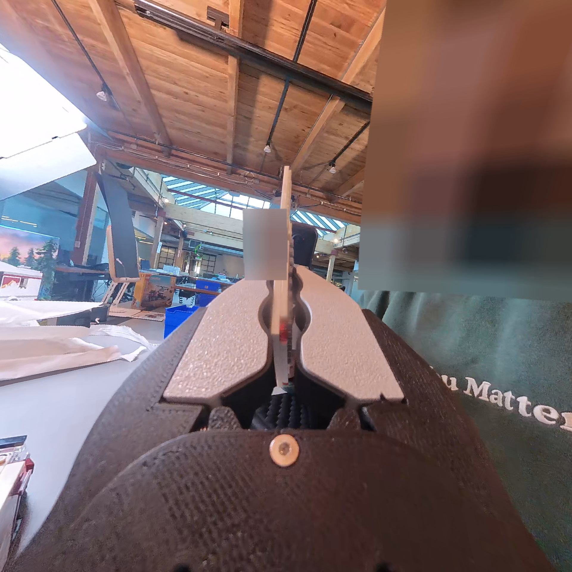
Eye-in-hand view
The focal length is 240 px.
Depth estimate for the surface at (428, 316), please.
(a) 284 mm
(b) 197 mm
a

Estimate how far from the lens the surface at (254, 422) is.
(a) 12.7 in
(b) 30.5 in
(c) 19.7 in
a

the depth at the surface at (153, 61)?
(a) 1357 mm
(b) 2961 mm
b

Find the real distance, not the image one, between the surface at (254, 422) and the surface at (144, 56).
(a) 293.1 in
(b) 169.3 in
b

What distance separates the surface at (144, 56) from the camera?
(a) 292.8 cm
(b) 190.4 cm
a

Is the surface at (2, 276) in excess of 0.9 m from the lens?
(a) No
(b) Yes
a

